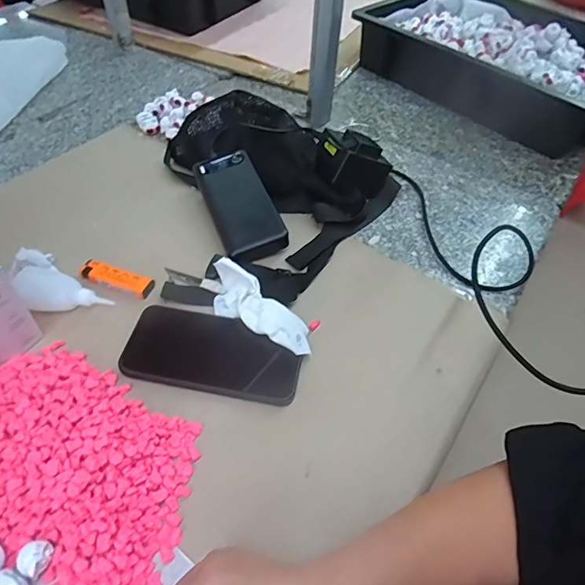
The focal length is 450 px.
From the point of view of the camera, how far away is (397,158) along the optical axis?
2.165ft

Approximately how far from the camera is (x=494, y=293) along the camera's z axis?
0.492m

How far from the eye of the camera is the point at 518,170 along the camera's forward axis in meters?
0.663

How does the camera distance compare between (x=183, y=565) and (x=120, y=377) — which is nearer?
(x=183, y=565)

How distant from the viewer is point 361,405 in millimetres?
408

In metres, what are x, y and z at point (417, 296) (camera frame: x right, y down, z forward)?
(0.134, 0.004, 0.481)

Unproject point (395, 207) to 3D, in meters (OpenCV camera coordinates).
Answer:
(0.135, -0.111, 0.585)

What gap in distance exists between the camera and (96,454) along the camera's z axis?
333 mm

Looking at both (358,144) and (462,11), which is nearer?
(358,144)

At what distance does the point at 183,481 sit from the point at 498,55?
31.29 inches

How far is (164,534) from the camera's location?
325 mm

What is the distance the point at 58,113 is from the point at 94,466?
60.9 centimetres

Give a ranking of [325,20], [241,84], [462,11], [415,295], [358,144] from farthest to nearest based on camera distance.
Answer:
1. [462,11]
2. [241,84]
3. [325,20]
4. [358,144]
5. [415,295]

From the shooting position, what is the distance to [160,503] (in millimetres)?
336

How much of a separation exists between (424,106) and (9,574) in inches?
32.40

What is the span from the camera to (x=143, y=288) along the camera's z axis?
46.5 cm

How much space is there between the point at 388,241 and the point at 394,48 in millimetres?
449

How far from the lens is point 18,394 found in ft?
1.155

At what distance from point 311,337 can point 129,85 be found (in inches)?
24.14

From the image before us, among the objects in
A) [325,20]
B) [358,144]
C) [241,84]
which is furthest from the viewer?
[241,84]

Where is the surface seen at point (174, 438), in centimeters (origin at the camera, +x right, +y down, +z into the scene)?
(-9.8, 12.0, 36.7)

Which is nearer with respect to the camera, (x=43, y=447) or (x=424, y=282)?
(x=43, y=447)

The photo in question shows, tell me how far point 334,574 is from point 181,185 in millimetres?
484
